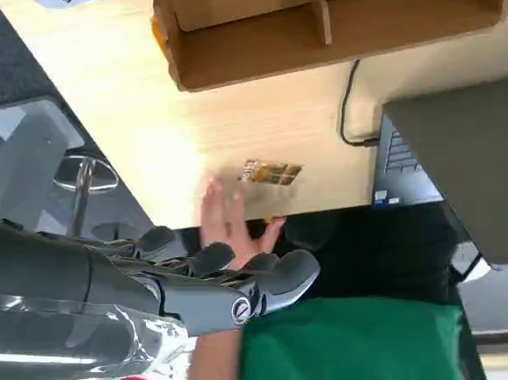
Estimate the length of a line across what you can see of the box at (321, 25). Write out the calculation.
Physical size ≈ 19.2 cm
Edges: (156, 25), (494, 25)
Size in pixels = 494 - 156 = 338 px
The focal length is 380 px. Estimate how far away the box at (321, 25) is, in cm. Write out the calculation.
Distance = focal length × physical size / size in pixels = 380 × 19.2 / 338 = 21.6 cm
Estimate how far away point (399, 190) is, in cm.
57.0
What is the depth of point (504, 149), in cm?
32.0
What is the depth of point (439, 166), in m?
0.326
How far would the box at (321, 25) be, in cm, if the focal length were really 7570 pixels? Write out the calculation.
Distance = focal length × physical size / size in pixels = 7570 × 19.2 / 338 = 430.0 cm
